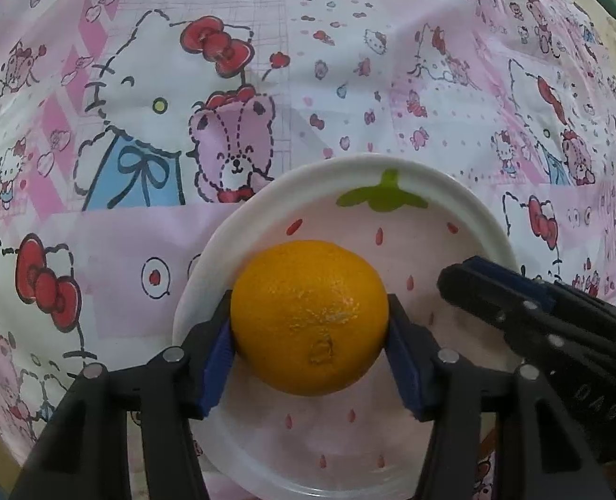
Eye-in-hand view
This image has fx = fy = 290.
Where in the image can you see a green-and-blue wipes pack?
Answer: no green-and-blue wipes pack in this image
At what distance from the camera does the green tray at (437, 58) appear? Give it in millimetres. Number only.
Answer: green tray not visible
Give me the depth of the round white plate at (491, 229). Give it in millimetres. Number only.
Answer: 148
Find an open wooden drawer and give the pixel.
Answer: no open wooden drawer in view
